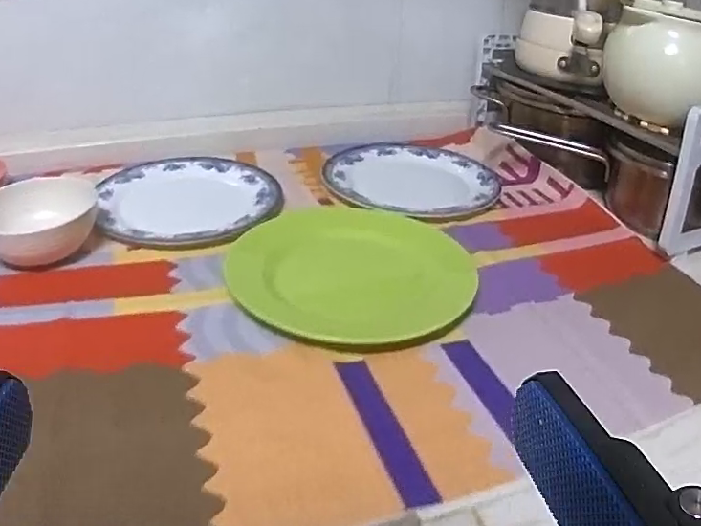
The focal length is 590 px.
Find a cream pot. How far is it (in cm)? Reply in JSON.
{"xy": [663, 56], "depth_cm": 47.9}
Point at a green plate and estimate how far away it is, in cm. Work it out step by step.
Pixel: (328, 276)
Endpoints: (223, 270), (476, 285)
Size in pixels = sqrt((476 - 223)^2 + (285 - 270)^2) = 253 px
True size ≈ 21.3 cm
Depth = focal length * true size / size in pixels = 590 * 21.3 / 253 = 49.7 cm
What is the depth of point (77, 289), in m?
0.496
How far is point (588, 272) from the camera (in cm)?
50.8
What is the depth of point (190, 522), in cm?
28.4
